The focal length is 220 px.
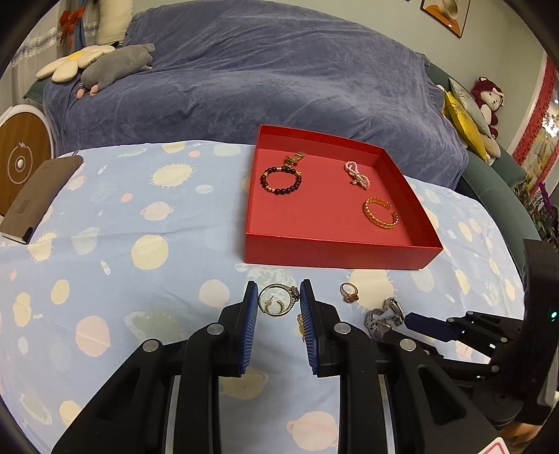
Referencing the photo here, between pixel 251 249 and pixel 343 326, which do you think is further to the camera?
pixel 251 249

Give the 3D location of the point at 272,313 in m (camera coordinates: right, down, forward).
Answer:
(-0.008, 0.074, 0.194)

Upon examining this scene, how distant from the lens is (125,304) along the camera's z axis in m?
0.164

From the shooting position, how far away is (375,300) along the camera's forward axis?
22.0 centimetres

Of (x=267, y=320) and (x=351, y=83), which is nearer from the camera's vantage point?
(x=267, y=320)

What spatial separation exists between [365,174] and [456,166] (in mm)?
959

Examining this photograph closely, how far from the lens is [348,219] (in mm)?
291

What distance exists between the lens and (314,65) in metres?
0.843

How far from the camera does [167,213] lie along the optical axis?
0.790ft

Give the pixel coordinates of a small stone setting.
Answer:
(295, 293)

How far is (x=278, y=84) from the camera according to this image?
27.07 inches

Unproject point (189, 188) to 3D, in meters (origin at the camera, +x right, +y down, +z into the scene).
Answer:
(-0.126, -0.063, 0.275)

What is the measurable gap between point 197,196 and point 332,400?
28.0 centimetres

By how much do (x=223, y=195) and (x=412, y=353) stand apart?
0.268 m

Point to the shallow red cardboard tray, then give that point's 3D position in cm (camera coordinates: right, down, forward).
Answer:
(335,253), at (5.5, 1.9, 21.2)

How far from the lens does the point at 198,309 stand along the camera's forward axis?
0.182 meters

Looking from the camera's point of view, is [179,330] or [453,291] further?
[453,291]

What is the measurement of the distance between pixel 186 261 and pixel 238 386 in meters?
0.133

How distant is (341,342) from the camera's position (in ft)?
0.235
